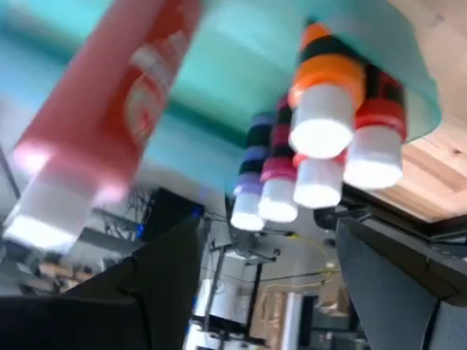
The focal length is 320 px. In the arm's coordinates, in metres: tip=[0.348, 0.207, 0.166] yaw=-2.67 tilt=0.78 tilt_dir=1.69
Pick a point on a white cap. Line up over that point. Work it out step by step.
White cap: pixel (321, 131)
Where the gripper would land: (318, 103)
Error right in the image ≈ 0.005 m
Error up in the image ≈ -0.008 m
Image right, in the arm's axes = (cos(yaw), sin(yaw)) = (cos(-2.67), sin(-2.67)) = (-0.891, -0.454)
Image up, in the arm's axes = (-sin(yaw), cos(yaw)) = (0.454, -0.891)
Move = error right × image right + error up × image up = 0.005 × (-0.891, -0.454) + (-0.008) × (0.454, -0.891) = (-0.008, 0.005) m
New position = tip + move = (0.348, 0.207) + (-0.008, 0.005) = (0.340, 0.212) m
Distance to move = √((-0.008)² + 0.005²) = 0.009 m
Lined up to begin with (within 0.02 m)? 0.009 < 0.02, so yes
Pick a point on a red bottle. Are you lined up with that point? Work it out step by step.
Red bottle: pixel (82, 145)
Where the gripper would land: (318, 103)
Error right in the image ≈ -0.087 m
Error up in the image ≈ -0.001 m
Image right, in the arm's axes = (cos(yaw), sin(yaw)) = (cos(-2.67), sin(-2.67)) = (-0.891, -0.454)
Image up, in the arm's axes = (-sin(yaw), cos(yaw)) = (0.454, -0.891)
Move = error right × image right + error up × image up = -0.087 × (-0.891, -0.454) + (-0.001) × (0.454, -0.891) = (0.077, 0.040) m
New position = tip + move = (0.348, 0.207) + (0.077, 0.040) = (0.425, 0.247) m
Distance to move = √(0.077² + 0.040²) = 0.087 m
Lined up (within 0.02 m)? 0.087 ≥ 0.02, so no
